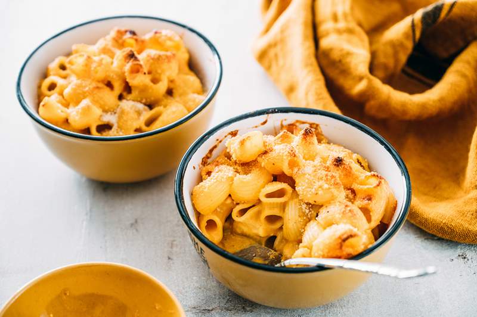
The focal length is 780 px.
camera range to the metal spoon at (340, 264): 39 cm
